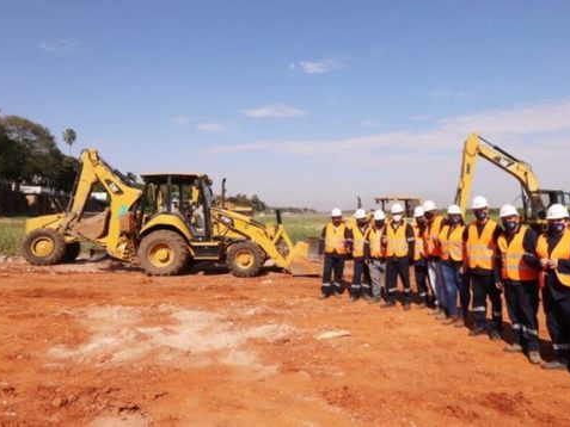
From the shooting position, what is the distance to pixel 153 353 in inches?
237

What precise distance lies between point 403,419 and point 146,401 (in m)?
2.14

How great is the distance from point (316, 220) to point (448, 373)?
175ft

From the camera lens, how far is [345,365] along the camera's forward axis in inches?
222

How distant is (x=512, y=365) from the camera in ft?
18.9

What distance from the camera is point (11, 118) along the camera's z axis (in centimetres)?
7379

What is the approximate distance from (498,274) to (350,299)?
11.0 ft

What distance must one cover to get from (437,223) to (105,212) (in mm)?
8318

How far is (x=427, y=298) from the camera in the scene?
8.86m

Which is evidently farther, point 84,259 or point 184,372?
point 84,259

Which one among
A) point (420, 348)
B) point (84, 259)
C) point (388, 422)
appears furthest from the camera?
point (84, 259)

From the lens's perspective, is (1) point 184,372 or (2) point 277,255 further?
(2) point 277,255

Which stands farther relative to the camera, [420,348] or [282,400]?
[420,348]

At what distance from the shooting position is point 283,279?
39.2 feet

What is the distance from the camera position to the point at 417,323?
7.71 m

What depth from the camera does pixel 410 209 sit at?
1923 cm

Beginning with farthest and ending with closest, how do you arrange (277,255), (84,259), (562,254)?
(84,259) > (277,255) > (562,254)

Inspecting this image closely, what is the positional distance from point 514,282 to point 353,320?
102 inches

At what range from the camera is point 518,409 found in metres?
4.52

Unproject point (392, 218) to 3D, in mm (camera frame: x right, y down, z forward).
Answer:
(1770, 89, 8783)

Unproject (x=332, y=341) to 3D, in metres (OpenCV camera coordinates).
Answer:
(0.59, 1.57, 6.57)

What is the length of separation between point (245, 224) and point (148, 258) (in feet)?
7.42

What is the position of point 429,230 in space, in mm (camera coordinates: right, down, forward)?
(2261, 272, 8323)
